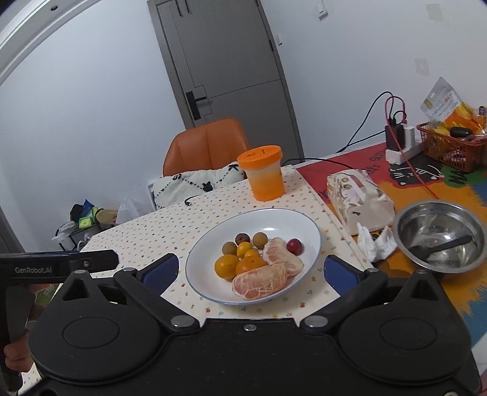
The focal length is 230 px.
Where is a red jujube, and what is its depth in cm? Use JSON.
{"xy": [294, 246], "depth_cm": 31.7}
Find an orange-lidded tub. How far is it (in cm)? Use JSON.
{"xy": [264, 171], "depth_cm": 47.9}
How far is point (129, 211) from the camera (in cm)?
158.4
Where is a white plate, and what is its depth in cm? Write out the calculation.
Pixel: (304, 222)
Edge pixels: (187, 282), (320, 232)
Span in pixels = √((320 − 187)² + (282 − 232)²) = 142 px
Physical span ≈ 19.4 cm
Distance = focal length × physical span ÷ span in pixels = 230 × 19.4 ÷ 142 = 31.4 cm
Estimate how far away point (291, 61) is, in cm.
137.5
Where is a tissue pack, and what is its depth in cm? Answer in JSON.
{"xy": [359, 198], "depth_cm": 31.4}
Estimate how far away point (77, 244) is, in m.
1.662
